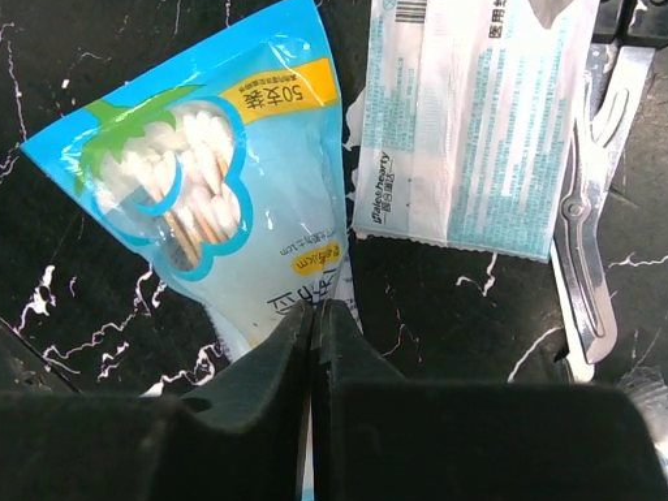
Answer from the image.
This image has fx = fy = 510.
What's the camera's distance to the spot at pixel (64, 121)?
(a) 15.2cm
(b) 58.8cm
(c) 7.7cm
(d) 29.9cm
(a) 15.2cm
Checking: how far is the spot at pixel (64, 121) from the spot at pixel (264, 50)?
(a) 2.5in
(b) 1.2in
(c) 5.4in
(a) 2.5in
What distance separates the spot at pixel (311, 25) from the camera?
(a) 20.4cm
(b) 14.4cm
(b) 14.4cm
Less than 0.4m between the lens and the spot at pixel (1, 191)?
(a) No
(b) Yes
(b) Yes
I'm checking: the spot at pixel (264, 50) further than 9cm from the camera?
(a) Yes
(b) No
(a) Yes
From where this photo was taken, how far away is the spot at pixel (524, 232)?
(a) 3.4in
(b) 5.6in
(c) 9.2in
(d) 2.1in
(b) 5.6in
